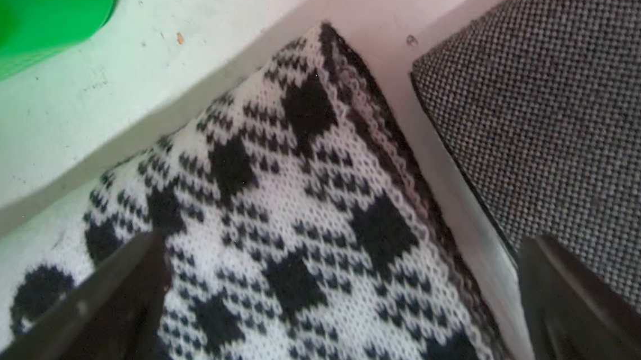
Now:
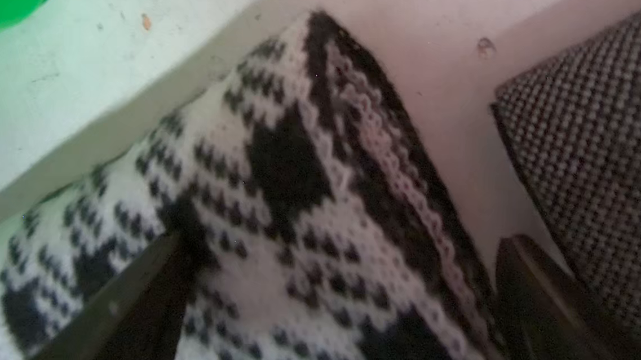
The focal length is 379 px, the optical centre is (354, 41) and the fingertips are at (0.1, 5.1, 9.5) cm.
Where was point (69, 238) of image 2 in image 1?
[143, 181]
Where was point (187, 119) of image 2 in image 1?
[235, 94]
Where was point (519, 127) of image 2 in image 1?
[422, 79]
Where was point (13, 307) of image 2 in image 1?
[95, 237]
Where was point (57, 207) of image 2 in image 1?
[130, 166]
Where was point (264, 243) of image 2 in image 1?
[291, 160]
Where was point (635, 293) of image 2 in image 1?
[491, 175]
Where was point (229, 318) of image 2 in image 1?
[260, 223]
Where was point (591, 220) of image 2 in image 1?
[463, 130]
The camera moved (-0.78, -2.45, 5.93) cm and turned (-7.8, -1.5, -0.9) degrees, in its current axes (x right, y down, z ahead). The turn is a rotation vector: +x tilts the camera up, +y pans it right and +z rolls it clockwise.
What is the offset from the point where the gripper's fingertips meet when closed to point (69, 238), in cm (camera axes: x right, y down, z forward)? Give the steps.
In image 1: (143, 181)
Lens distortion: small
With the camera's turn undone = (143, 181) rotated by (7.8, 1.5, 0.9) degrees = (162, 120)
Parallax in y = 120 − 238 = -118 px
Pixels from centre = 120 − 41 = 79 px
Depth = (focal length × move down − pixels from centre × move ahead) / parallax = (379 × (-2.45) − 79 × 5.93) / (-118) = (-928.55 − 468.47) / (-118) = -1397.02 / (-118) = 11.8 cm
Right of the camera ≈ -8.9 cm
Down from the camera ≈ 5.8 cm
Offset = (right, down, depth) − fingertips = (-8.9, 5.8, 11.8) − (0.1, 5.1, 9.5) = (-9.0, 0.7, 2.3) cm
Would closing now pinch that exact spot? no
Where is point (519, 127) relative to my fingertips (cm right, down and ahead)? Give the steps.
In image 1: (422, 79)
Lens distortion: small
With the camera's turn undone = (422, 79) rotated by (7.8, 1.5, 0.9) degrees = (432, 28)
Parallax in y = 28 − 127 = -99 px
Pixels from centre = 28 − 41 = -13 px
Depth = (focal length × move down − pixels from centre × move ahead) / parallax = (379 × (-2.45) − (-13) × 5.93) / (-99) = (-928.55 − (-77.09)) / (-99) = -851.46 / (-99) = 8.6 cm
Right of the camera ≈ 3.7 cm
Down from the camera ≈ 1.8 cm
Offset = (right, down, depth) − fingertips = (3.7, 1.8, 8.6) − (0.1, 5.1, 9.5) = (3.6, -3.3, -0.9) cm
Would closing now pinch that exact spot? no
